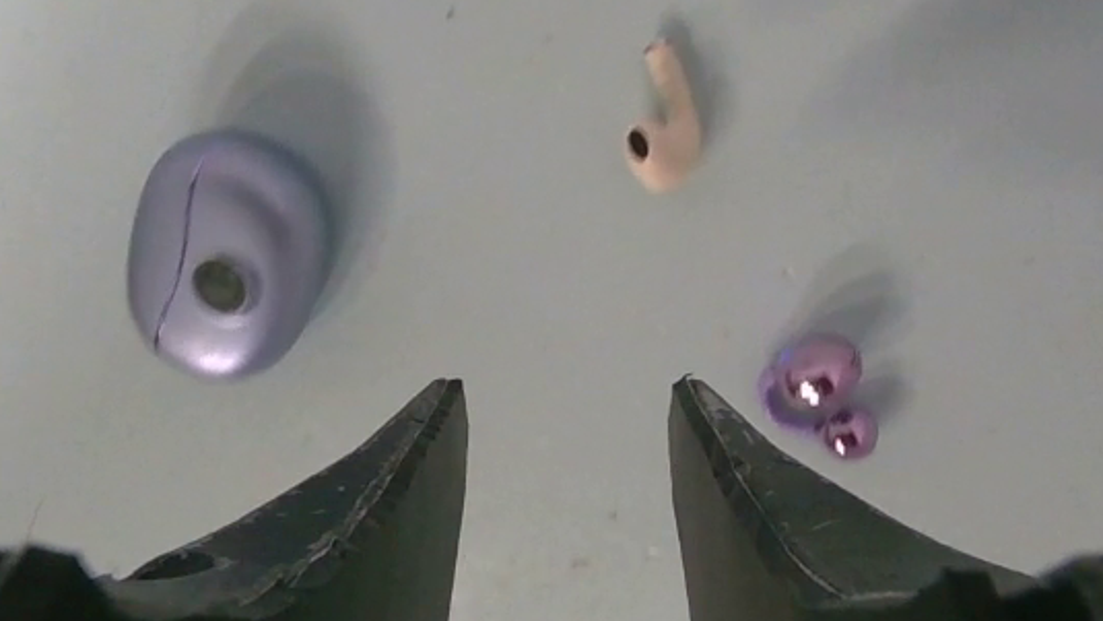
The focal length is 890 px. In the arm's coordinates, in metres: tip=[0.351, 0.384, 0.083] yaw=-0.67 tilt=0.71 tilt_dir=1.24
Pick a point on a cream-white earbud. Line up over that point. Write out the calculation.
Cream-white earbud: at (662, 141)
Spot straight below the gripper: (643, 310)
Offset right in the image ≈ 0.005 m
Offset up in the image ≈ 0.040 m
Image right, in the arm's axes = (cos(yaw), sin(yaw)) = (cos(-0.67), sin(-0.67)) = (0.784, -0.621)
Image up, in the arm's axes = (-sin(yaw), cos(yaw)) = (0.621, 0.784)
Move = offset right · image right + offset up · image up = 0.005 · (0.784, -0.621) + 0.040 · (0.621, 0.784) = (0.029, 0.028) m
Target = tip + move = (0.351, 0.384) + (0.029, 0.028) = (0.380, 0.412) m
Distance to move = √(0.029² + 0.028²) = 0.040 m
Lined up before moving (within 0.02 m)? 0.040 ≥ 0.02, so no
